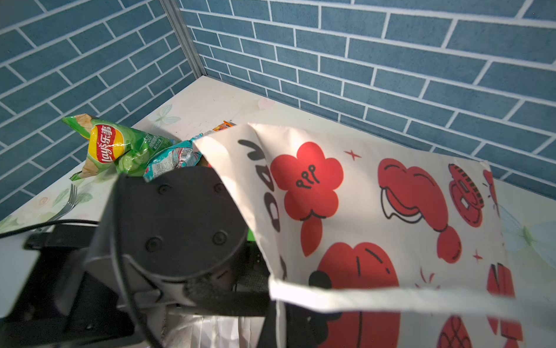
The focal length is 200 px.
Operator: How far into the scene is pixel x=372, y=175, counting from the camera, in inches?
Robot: 5 inches.
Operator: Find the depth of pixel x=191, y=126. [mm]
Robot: 573 millimeters.
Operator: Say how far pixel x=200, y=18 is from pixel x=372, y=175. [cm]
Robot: 70 centimeters.
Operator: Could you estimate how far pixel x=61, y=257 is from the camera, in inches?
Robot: 5 inches.
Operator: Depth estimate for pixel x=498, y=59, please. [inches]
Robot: 11 inches.
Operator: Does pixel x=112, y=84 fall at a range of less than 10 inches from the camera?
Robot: No.
